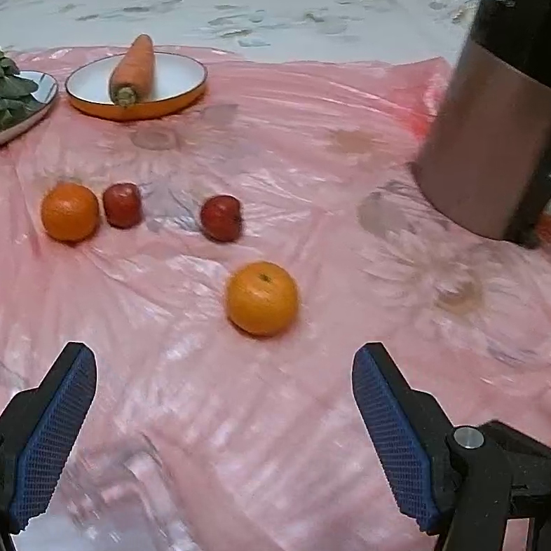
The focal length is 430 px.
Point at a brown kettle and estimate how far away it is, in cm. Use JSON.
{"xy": [509, 127], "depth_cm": 28.8}
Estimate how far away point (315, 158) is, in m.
0.392
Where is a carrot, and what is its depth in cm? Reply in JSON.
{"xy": [134, 69], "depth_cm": 43.7}
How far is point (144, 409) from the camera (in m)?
0.215
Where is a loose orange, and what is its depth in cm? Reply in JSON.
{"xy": [262, 298], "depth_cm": 24.1}
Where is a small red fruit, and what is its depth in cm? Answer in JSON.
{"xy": [123, 203], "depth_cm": 31.2}
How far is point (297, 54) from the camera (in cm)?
59.6
